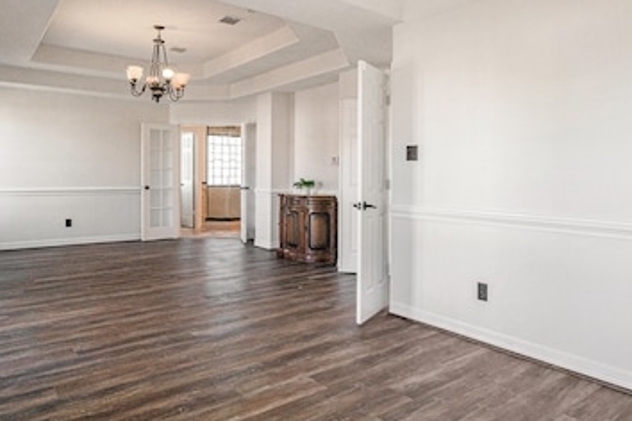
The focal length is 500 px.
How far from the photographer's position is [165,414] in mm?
2716

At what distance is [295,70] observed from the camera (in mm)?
6584

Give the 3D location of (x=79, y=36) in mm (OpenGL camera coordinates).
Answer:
(-2825, 2128, -6261)

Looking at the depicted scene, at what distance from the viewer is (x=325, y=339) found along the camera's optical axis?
373 cm

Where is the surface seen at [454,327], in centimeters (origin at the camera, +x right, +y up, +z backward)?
(108, -89, -380)

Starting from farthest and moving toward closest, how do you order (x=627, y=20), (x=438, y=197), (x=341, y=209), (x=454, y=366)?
(x=341, y=209) > (x=438, y=197) > (x=454, y=366) > (x=627, y=20)

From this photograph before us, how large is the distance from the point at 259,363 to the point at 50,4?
133 inches

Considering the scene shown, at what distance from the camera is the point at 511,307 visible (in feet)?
11.1

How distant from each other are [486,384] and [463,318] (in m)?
0.85

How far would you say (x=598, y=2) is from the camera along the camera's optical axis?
2.78m

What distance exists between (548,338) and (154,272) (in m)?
4.63

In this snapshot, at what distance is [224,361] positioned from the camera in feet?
11.1

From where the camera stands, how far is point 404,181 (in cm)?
413

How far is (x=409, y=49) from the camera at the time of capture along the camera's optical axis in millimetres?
3983

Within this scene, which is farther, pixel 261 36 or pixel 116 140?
pixel 116 140

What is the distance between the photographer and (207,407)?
2.77 m

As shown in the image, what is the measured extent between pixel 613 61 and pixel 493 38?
2.87 ft

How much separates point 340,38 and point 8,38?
3.50 m

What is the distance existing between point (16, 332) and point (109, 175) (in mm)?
4973

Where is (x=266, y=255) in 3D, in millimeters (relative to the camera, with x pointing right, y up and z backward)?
(-666, -640, -7401)

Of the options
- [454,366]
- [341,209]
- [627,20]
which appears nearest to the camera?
[627,20]

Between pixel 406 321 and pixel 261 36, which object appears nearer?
pixel 406 321

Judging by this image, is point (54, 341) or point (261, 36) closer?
point (54, 341)
